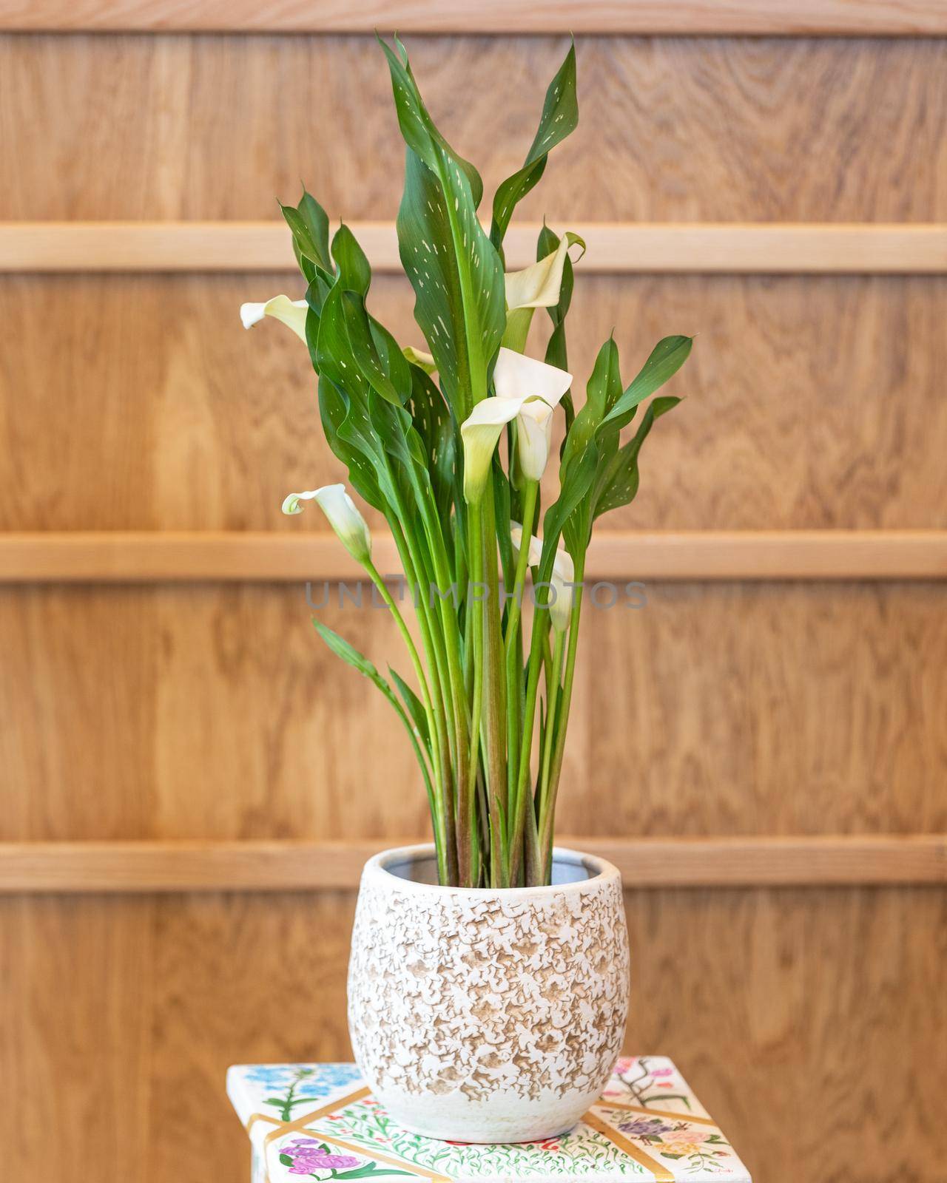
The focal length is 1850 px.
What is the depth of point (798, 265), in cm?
140.4
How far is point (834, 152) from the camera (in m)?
1.412
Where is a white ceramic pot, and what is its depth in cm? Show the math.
Position in the image: (488, 995)
Endpoints: (348, 1000), (627, 993)
Size in pixels = √((627 − 348)² + (1000 − 993)²) = 279 px
Real size ≈ 16.6 cm
Depth = focal length × real size / size in pixels = 1850 × 16.6 / 279 = 110.1 cm
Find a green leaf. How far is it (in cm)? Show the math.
Position in the image: (445, 252)
Endpoints: (399, 43), (477, 401)
Size in pixels = √((477 − 399)² + (401 − 43)²) = 366 px
Real size ≈ 21.7 cm
Depth = focal length × real size / size in pixels = 1850 × 21.7 / 366 = 109.7 cm
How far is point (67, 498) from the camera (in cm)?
140.7
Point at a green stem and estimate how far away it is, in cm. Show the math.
Position in the image: (494, 690)
Endpoints: (490, 477), (501, 885)
Size in pixels = √((501 − 490)² + (885 − 477)²) = 408 px
Real size ≈ 25.2 cm
Depth = focal length × real size / size in pixels = 1850 × 25.2 / 408 = 114.3 cm
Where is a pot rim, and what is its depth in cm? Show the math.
Position in the image: (512, 895)
Endpoints: (365, 871), (621, 878)
Size in pixels = √((621 − 365)² + (878 − 871)²) = 256 px
Real size ≈ 16.2 cm
Depth = focal length × real size / size in pixels = 1850 × 16.2 / 256 = 117.1 cm
